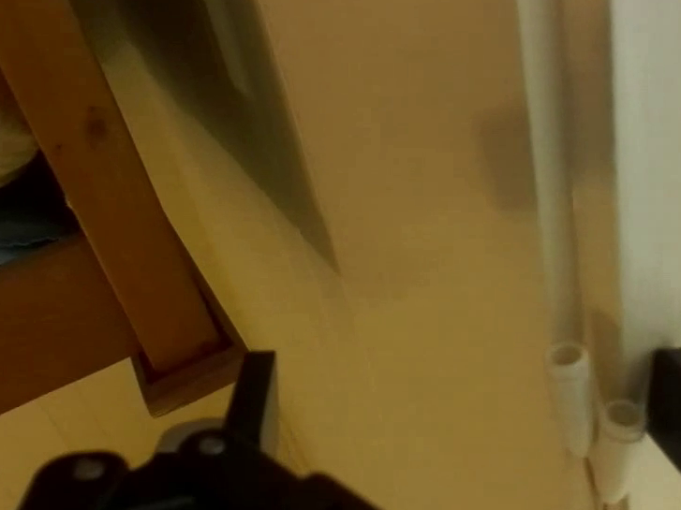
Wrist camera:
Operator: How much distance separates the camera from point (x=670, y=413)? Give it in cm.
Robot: Roughly 14.8 cm.
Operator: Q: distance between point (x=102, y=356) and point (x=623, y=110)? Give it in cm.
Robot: Roughly 31.5 cm.
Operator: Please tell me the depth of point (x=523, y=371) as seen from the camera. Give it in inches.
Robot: Roughly 7.6 in.
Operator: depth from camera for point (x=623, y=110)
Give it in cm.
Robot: Roughly 12.7 cm.
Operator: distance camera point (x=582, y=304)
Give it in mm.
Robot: Roughly 156 mm.
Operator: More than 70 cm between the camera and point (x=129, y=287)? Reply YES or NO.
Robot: NO.
